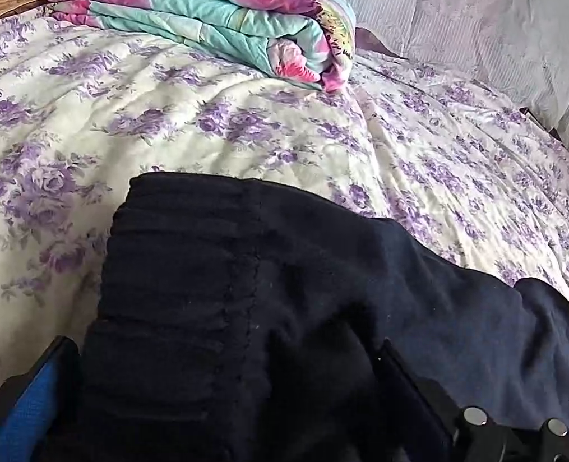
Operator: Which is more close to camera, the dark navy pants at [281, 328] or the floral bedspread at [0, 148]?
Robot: the dark navy pants
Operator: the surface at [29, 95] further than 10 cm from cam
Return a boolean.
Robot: true
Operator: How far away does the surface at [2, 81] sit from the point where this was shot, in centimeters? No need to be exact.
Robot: 18 cm
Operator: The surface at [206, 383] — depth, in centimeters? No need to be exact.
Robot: 7 cm
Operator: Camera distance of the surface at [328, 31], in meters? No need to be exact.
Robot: 0.35 m
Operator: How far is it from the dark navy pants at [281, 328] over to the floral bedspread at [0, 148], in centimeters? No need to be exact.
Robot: 18 cm
